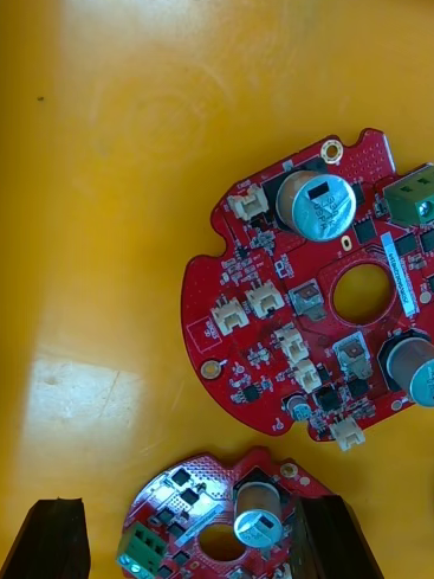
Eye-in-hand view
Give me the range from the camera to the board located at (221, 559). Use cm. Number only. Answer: 18.4
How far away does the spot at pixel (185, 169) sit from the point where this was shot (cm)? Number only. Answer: 13.1
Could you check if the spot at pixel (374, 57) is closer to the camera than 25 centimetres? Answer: Yep
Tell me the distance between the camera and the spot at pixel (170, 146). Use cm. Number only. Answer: 12.9
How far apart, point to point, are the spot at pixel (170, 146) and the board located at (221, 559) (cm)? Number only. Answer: 15.8
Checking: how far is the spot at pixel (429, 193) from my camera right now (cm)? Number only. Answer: 11.8
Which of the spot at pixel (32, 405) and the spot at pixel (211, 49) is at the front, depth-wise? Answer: spot at pixel (211, 49)
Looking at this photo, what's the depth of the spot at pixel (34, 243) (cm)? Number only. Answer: 13.8
